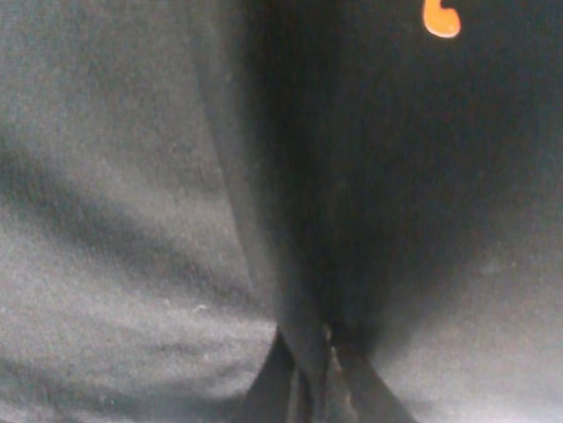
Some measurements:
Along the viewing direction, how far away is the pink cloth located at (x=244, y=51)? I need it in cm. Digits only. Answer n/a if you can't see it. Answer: n/a
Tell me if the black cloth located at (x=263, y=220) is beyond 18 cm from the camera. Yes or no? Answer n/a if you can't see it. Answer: no
